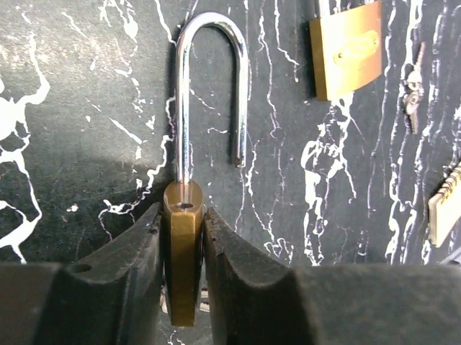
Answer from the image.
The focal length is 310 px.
Would the small silver key at (415,78) lead if the small silver key at (415,78) and the padlock at (345,31) got reeled in toward the camera together?

No.

Dragging both straight at the camera, does the small silver key at (415,78) reach it before the padlock at (345,31)?

No.

Once the picture is given a quarter turn to the left, is the padlock at (345,31) positioned higher or lower than the small silver key at (415,78)?

Lower.

If the padlock at (345,31) were moved slightly leftward in the frame, would it get farther from the small silver key at (415,78) in the image?

Yes.

